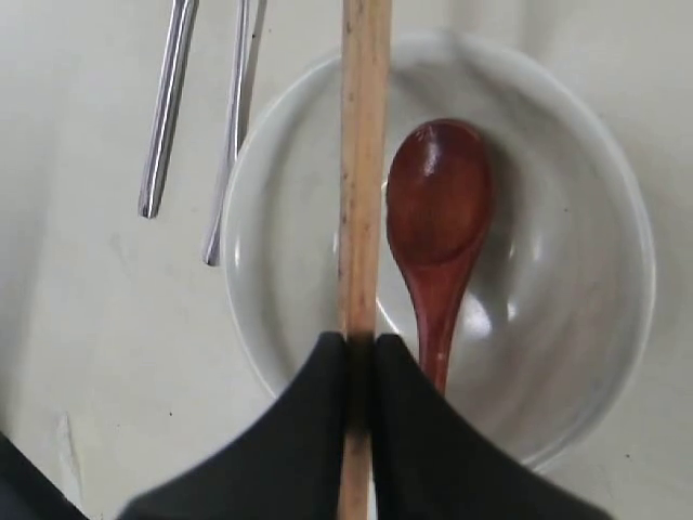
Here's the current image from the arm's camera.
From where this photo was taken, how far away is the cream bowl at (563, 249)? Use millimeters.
168 mm
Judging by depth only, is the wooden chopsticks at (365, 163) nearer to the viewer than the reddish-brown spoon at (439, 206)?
yep
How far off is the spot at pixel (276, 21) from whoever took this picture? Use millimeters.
229 mm
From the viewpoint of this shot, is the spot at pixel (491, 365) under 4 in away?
nope
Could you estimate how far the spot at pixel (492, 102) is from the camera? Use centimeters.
15.5 cm
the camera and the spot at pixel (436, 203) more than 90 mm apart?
yep
